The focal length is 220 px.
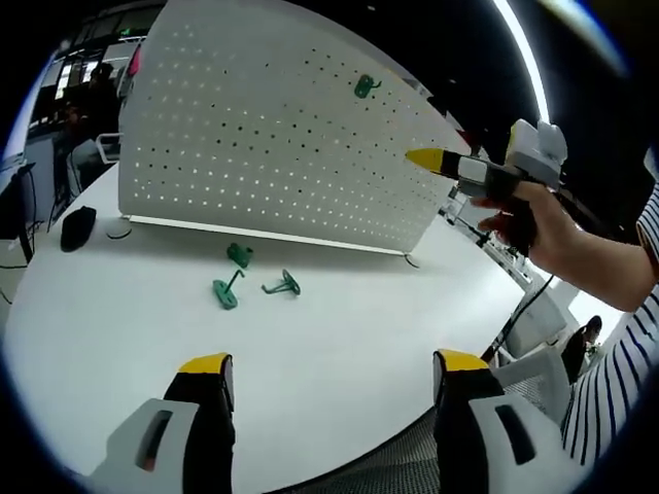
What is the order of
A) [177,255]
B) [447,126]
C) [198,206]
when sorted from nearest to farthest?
[177,255], [198,206], [447,126]

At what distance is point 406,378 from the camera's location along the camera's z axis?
9.97 inches

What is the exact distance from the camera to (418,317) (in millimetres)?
385

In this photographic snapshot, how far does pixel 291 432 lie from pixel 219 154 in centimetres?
35.8

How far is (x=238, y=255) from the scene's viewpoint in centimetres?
30.0

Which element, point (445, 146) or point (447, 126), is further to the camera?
point (445, 146)

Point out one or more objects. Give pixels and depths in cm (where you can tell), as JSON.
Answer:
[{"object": "mesh chair", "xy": [536, 381]}, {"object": "white pegboard mounting plate", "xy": [257, 144], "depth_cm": 28.4}, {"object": "round white table", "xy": [103, 340]}, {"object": "black mouse", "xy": [77, 226]}]

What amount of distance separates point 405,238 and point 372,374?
0.41m

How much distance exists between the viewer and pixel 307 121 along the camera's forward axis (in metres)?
0.29

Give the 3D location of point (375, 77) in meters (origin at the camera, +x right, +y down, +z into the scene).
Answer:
(0.073, -0.293, 0.270)

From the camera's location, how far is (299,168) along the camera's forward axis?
337 millimetres

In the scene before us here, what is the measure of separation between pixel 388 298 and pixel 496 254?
125.67 inches

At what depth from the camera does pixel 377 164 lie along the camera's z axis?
38.8cm

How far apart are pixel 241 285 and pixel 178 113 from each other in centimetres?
26.6

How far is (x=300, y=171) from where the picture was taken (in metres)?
0.34

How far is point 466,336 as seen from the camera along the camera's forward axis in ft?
1.30

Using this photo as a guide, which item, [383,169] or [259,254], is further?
[383,169]

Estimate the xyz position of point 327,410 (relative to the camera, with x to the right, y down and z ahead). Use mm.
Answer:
(-3, 161, 182)
